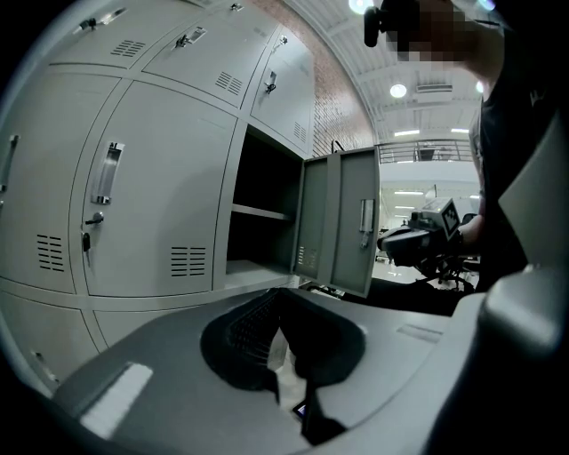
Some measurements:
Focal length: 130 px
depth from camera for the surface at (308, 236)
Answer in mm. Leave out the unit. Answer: 462
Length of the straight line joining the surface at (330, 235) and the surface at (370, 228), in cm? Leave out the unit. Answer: 12
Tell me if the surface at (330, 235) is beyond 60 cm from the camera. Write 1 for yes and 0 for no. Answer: 0
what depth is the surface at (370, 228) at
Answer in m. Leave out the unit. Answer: 0.34
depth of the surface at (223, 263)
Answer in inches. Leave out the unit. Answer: 11
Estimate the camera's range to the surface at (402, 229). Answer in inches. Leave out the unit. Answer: 9
